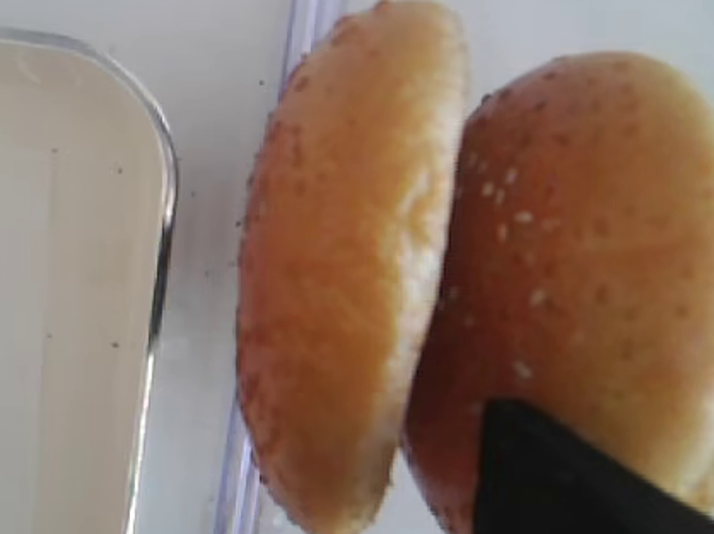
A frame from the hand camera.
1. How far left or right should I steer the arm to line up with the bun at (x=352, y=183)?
1.5cm right
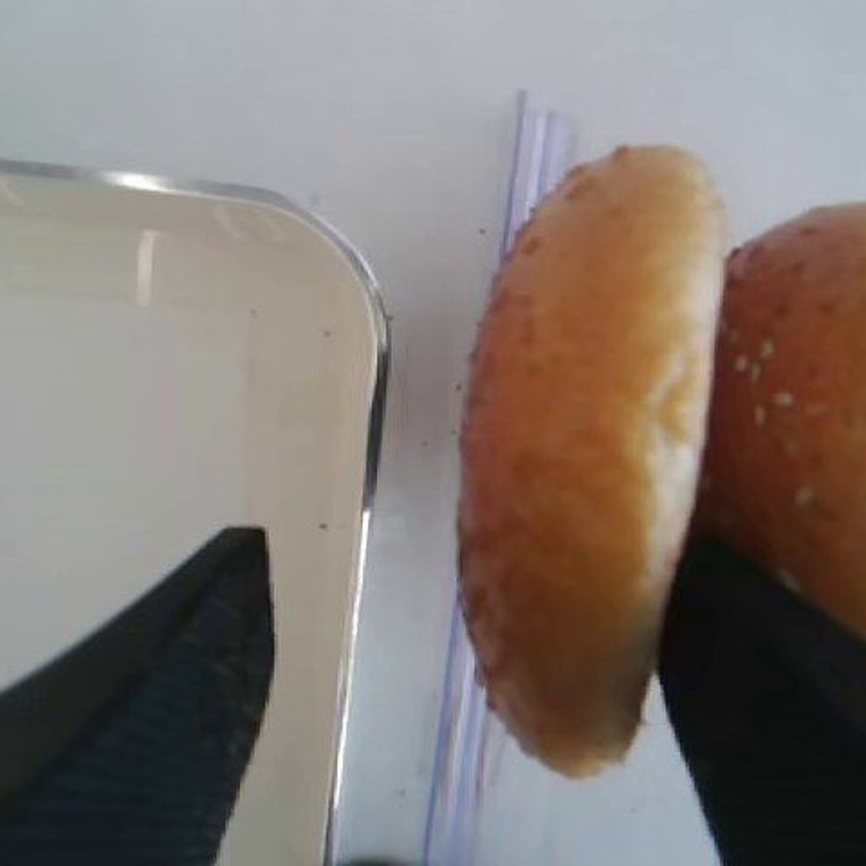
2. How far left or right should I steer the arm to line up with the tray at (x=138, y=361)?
7.0cm left
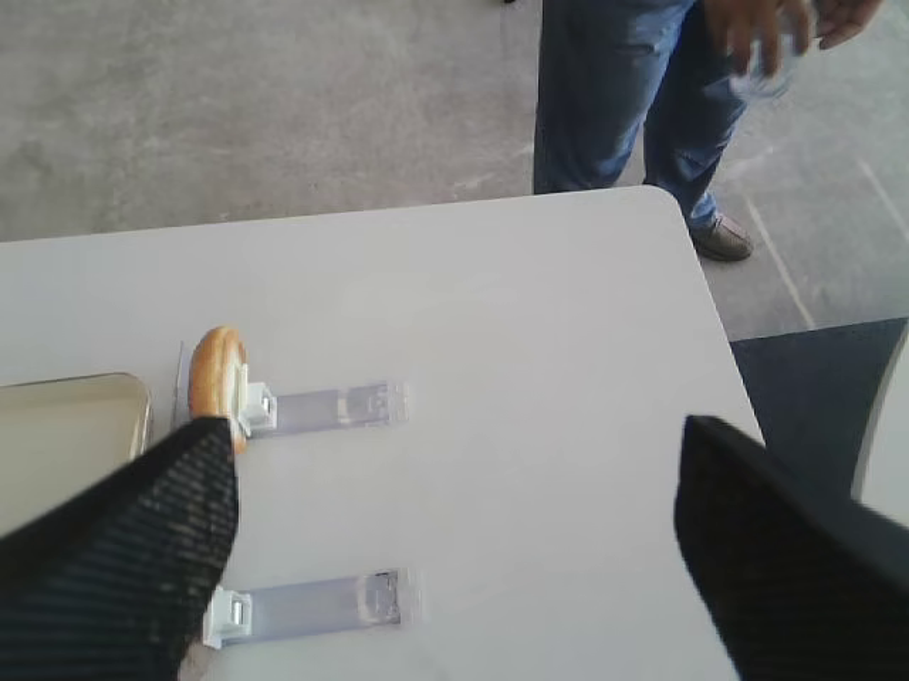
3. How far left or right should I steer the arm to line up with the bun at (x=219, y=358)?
16.3cm left
